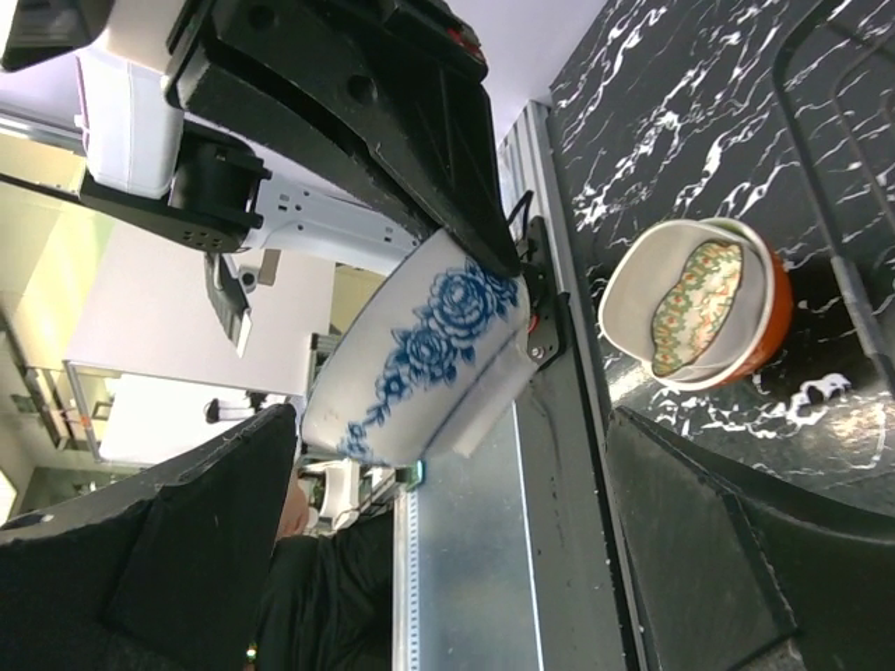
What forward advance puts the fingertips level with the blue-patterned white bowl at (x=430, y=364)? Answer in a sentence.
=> Projected onto the approach axis, the distance from the fingertips to the blue-patterned white bowl comes to 31 millimetres.
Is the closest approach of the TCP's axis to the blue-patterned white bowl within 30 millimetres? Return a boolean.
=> true
